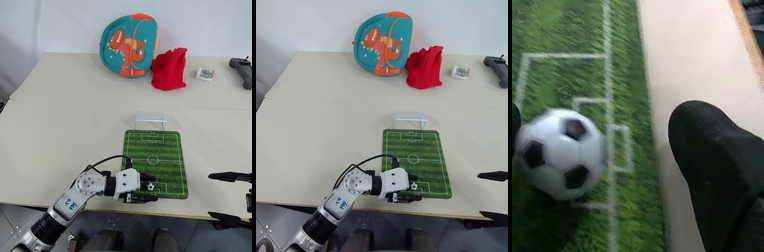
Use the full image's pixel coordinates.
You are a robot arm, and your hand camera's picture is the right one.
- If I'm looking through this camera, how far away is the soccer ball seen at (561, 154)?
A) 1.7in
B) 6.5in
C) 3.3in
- C
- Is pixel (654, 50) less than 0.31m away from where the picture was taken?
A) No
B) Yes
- B
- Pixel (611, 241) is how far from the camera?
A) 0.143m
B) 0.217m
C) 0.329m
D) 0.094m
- D
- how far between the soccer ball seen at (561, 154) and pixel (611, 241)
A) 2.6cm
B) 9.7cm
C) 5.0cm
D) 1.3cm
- A
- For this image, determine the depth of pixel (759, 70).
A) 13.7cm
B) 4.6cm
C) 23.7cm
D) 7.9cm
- A
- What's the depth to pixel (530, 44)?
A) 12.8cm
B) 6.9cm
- A
